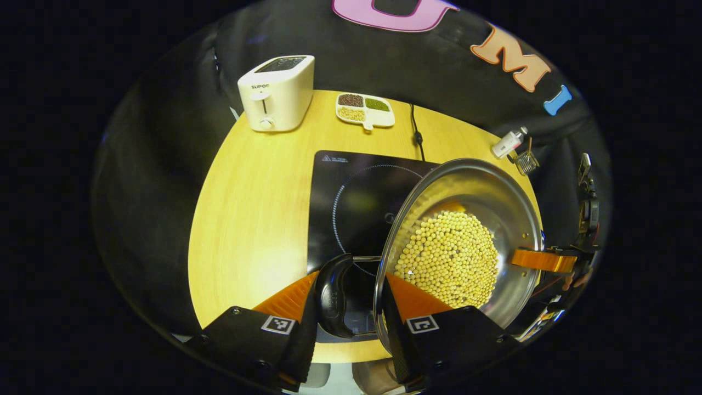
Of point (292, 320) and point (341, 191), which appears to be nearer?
point (292, 320)

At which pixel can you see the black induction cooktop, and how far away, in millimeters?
(351, 197), 250 millimeters

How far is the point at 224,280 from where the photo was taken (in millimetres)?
194

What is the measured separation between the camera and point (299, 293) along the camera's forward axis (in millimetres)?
101

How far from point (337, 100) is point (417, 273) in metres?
0.473

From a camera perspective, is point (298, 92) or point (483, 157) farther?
point (483, 157)

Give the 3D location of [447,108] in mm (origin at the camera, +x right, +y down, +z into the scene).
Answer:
(334, -361, 454)

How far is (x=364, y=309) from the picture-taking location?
173mm

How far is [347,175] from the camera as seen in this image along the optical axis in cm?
26.5

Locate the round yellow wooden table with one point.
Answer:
(247, 208)

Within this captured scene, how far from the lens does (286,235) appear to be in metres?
0.247

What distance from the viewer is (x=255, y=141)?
0.309m

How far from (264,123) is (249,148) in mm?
66

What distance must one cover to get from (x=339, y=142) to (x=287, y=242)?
0.245 metres

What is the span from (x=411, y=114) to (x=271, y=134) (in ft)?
1.283

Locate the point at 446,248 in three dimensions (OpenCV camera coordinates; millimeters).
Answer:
(113, 63, 179)

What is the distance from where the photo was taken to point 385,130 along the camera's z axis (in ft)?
1.271

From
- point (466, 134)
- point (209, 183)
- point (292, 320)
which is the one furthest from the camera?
point (466, 134)

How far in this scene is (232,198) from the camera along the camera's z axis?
253 millimetres
